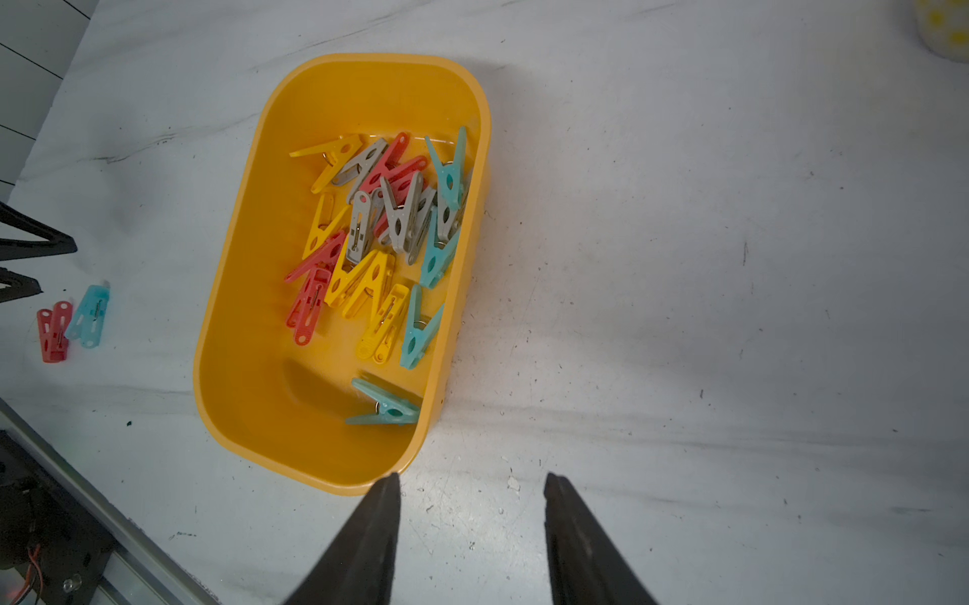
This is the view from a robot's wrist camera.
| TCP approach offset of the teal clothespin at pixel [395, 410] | 4.8 in. |
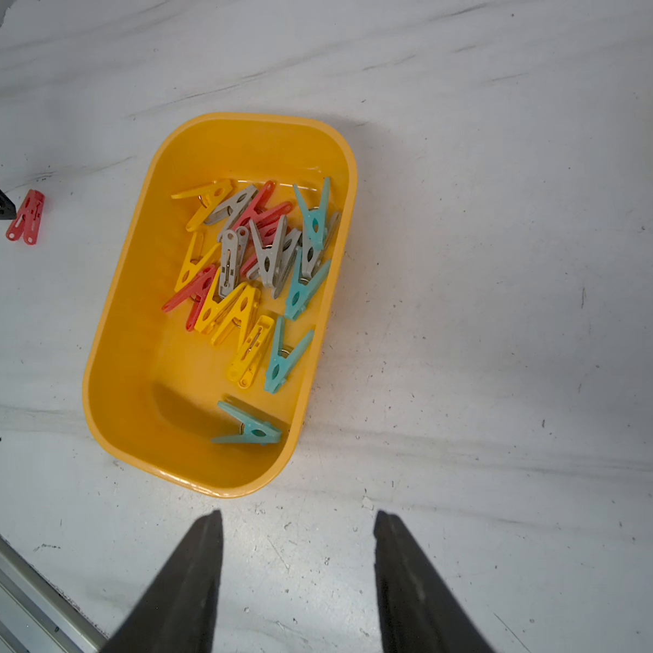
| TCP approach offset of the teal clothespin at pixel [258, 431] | 6.1 in. |
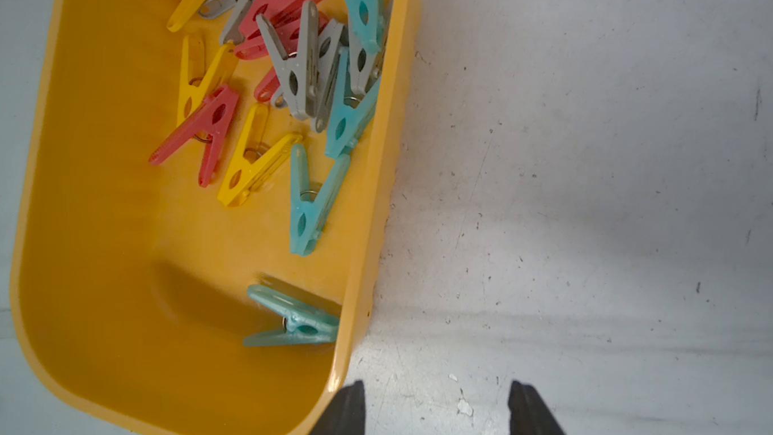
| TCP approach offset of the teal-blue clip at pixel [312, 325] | 3.4 in. |
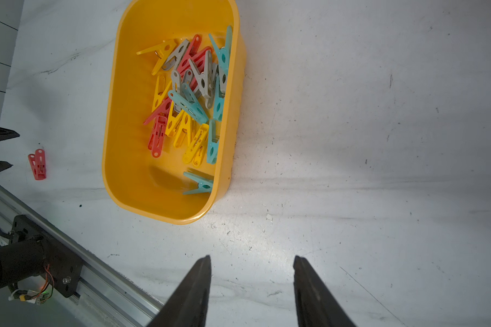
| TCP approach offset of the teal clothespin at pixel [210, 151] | 6.5 in. |
